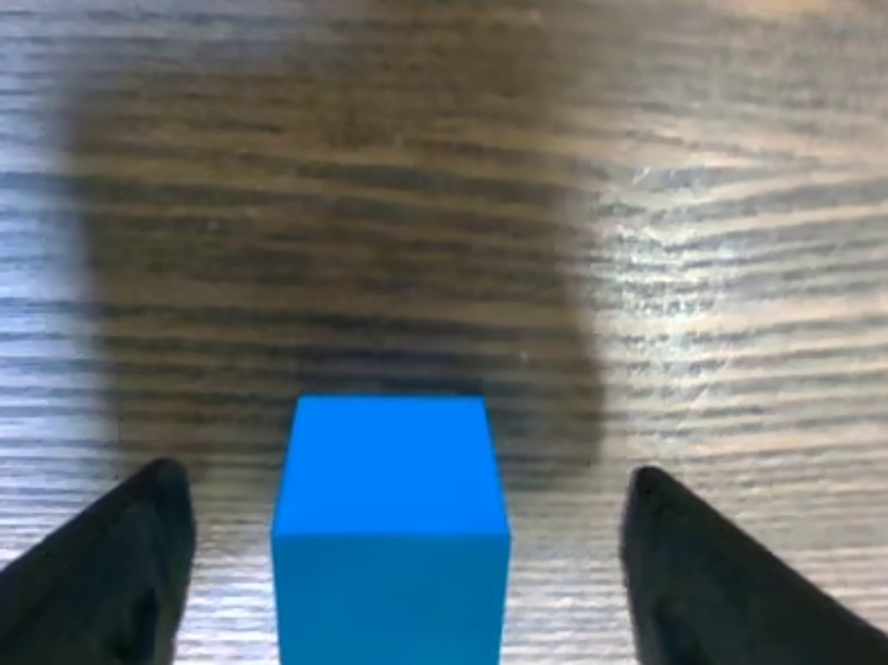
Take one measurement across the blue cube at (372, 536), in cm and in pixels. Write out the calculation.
Real size ≈ 2.5 cm
Edge pixels: (273, 536), (509, 536)
Size in pixels = 509 − 273 = 236 px
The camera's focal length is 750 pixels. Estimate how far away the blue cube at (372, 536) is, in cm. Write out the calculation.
Distance = focal length × real size / size in pixels = 750 × 2.5 / 236 = 7.9 cm
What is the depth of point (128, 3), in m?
0.082
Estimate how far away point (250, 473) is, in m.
0.105
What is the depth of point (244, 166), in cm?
8.9
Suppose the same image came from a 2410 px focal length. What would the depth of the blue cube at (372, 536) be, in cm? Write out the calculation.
Distance = focal length × real size / size in pixels = 2410 × 2.5 / 236 = 25.5 cm
